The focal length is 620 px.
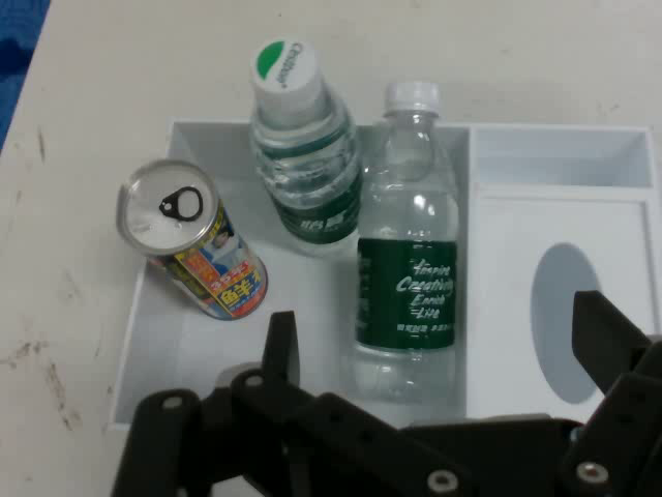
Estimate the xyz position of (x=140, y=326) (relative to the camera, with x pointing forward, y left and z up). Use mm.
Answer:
(375, 114, -47)

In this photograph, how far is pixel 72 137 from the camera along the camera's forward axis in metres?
0.51

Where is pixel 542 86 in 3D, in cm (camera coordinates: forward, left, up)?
(48.3, -16.1, 12.4)

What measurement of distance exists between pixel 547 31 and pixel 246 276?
31.5 cm

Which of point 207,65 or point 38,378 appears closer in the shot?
point 38,378

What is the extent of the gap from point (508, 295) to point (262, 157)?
0.19m

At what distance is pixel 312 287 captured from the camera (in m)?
0.44

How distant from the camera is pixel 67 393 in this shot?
17.01 inches

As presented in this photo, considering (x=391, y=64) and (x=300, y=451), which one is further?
(x=391, y=64)

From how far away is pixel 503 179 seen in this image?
0.47 m

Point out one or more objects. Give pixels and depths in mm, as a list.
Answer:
- can (193, 254): 324 mm
- upright bottle (308, 155): 307 mm

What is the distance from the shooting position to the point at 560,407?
0.39 metres

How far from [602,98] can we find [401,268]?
24.1cm

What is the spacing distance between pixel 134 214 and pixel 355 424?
239 millimetres

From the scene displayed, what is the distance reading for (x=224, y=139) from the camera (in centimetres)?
41.6

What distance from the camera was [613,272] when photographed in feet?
1.35

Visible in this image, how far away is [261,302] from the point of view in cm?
43.7
